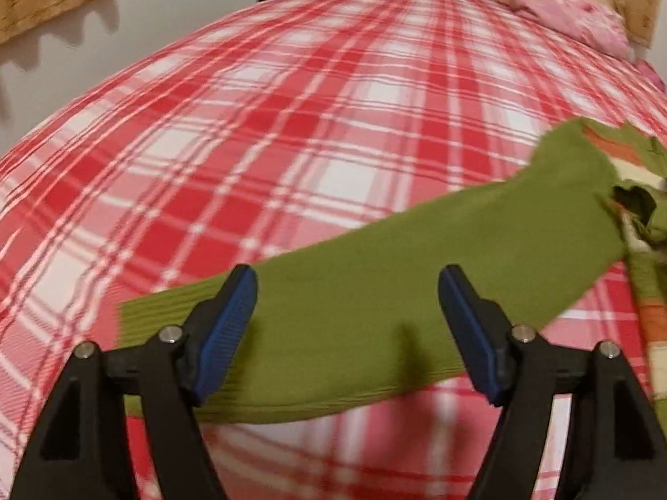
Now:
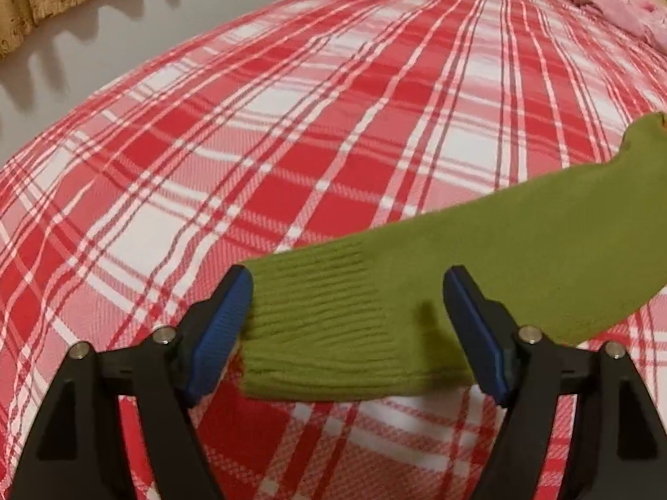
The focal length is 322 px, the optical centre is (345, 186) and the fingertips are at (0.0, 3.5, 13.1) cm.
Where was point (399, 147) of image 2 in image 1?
[272, 186]
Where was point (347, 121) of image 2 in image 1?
[230, 161]
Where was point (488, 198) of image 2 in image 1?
[360, 231]
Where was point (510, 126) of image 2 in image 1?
[395, 152]
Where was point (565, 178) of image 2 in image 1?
[455, 201]
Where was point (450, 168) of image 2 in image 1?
[319, 204]
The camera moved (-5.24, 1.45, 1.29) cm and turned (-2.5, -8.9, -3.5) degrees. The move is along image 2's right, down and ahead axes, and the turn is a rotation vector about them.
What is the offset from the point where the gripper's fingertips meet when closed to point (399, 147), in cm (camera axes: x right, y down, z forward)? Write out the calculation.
Same point in image 1: (272, 186)
Lens distortion: small
Corrected for the turn = (272, 186) rotated by (2.5, 8.9, 3.5) degrees = (324, 169)
Shift in x = 324 − 399 = -75 px
Pixels from centre = 324 − 345 = -21 px
Depth = (focal length × move right − pixels from centre × move ahead) / shift = (322 × (-5.24) − (-21) × 1.29) / (-75) = (-1687.28 − (-27.09)) / (-75) = -1660.19 / (-75) = 22.1 cm
Right of the camera = (x − centre x) × depth / focal length = (399 − 345) × 22.1 / 322 = 3.7 cm
Down from the camera = (y − centre y) × depth / focal length = (147 − 186) × 22.1 / 322 = -2.7 cm
From the fingertips = (right, down, depth) − fingertips = (3.7, -2.7, 22.1) − (0.0, 3.5, 13.1) = (3.7, -6.2, 9.0) cm
Between the fingers? no
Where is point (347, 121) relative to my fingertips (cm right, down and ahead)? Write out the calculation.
Same point in image 1: (230, 161)
Lens distortion: too large to triangulate
Estimated depth ≈ 23.9 cm
Right of the camera = (x − centre x) × depth / focal length = (347 − 345) × 23.9 / 322 = 0.1 cm
Down from the camera = (y − centre y) × depth / focal length = (121 − 186) × 23.9 / 322 = -4.8 cm
From the fingertips = (right, down, depth) − fingertips = (0.1, -4.8, 23.9) − (0.0, 3.5, 13.1) = (0.1, -8.3, 10.8) cm
Between the fingers? no
